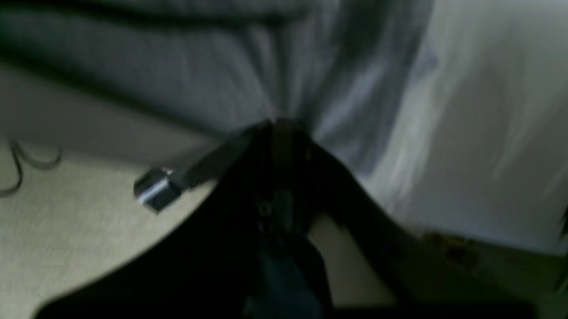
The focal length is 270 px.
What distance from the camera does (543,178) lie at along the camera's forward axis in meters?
0.331

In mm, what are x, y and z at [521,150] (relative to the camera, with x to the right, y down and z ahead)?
(250, -9, 274)

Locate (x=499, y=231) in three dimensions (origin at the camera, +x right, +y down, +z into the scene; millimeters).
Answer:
(266, 90, 322)

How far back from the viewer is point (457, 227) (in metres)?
0.264

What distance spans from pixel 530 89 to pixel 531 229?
259 millimetres

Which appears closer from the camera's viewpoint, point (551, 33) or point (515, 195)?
point (551, 33)

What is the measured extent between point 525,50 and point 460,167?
4.31 inches

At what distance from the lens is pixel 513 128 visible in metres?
0.250

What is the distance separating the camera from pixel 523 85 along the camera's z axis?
0.231 meters

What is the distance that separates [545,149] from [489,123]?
0.489ft

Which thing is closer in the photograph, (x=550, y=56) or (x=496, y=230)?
(x=550, y=56)

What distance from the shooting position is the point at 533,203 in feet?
1.135

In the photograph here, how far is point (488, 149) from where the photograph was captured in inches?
9.47

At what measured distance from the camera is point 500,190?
28.3 centimetres

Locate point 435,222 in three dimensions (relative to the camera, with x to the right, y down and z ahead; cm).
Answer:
(13.7, 5.7, 23.8)

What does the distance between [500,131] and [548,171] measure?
0.172 m

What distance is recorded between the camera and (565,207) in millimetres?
431

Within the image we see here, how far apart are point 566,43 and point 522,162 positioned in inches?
4.78

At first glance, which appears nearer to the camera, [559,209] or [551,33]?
[551,33]

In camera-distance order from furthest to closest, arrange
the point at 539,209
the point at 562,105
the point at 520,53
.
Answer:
the point at 539,209 → the point at 562,105 → the point at 520,53

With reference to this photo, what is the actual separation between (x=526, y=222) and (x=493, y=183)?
16.4 centimetres

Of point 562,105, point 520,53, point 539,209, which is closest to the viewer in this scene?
point 520,53

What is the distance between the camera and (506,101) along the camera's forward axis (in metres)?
0.227
